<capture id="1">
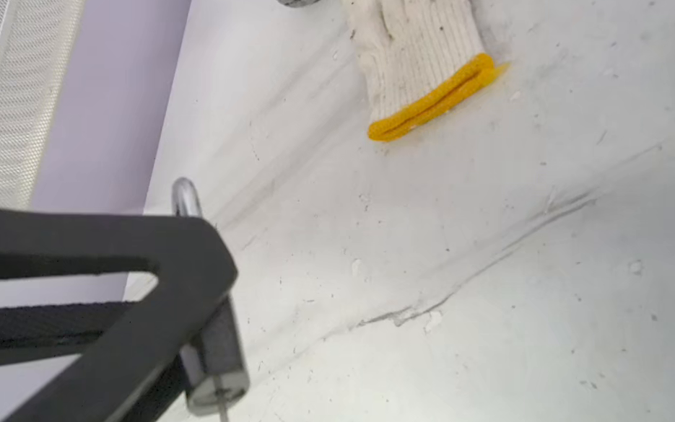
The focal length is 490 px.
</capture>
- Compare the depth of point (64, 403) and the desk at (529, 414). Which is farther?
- the desk at (529, 414)
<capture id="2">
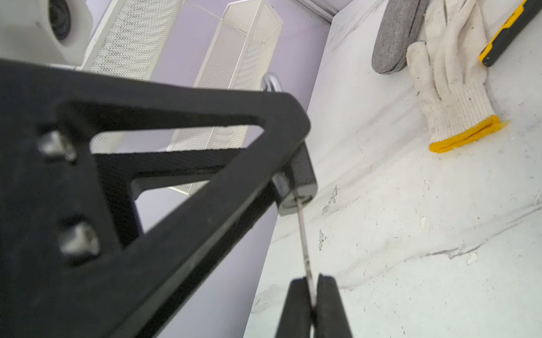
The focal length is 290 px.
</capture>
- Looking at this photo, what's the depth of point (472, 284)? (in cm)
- 21.7 centimetres
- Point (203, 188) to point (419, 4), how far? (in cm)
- 39.6 centimetres
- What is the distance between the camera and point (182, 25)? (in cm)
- 55.4 centimetres
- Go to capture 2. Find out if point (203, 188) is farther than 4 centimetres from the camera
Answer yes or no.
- yes
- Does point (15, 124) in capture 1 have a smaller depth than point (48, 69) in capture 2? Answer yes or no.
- no
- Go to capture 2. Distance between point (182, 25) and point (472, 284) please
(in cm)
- 58.3 centimetres
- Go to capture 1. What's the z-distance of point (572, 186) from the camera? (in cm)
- 20.4 centimetres
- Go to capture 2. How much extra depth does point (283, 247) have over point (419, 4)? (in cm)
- 19.4 centimetres
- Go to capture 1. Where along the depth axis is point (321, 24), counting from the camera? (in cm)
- 35.9 centimetres
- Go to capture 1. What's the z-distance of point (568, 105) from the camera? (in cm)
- 21.5 centimetres
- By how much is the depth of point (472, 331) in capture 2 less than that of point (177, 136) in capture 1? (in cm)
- 29.2 centimetres
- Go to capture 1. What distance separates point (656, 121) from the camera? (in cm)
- 19.2 centimetres
